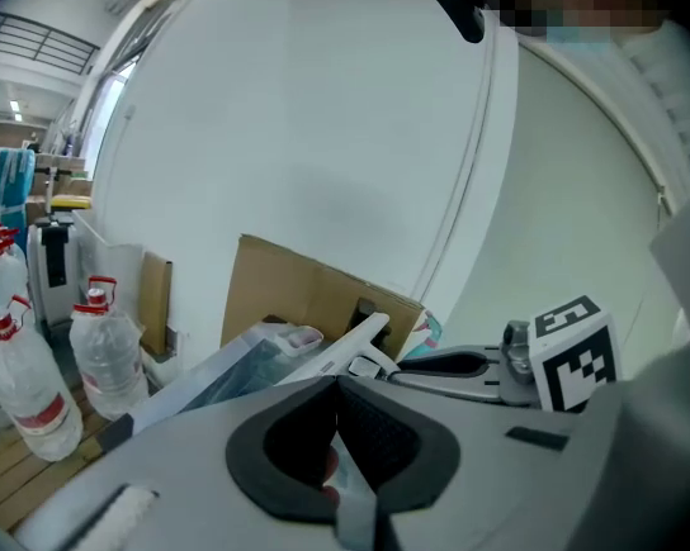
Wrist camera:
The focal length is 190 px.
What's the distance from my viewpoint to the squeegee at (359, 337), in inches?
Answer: 8in
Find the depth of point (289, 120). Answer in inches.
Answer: 20in
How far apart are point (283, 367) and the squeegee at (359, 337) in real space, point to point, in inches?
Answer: 13in
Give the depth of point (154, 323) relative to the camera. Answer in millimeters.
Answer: 640mm
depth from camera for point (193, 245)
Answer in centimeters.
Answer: 61cm
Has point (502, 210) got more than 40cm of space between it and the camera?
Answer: Yep
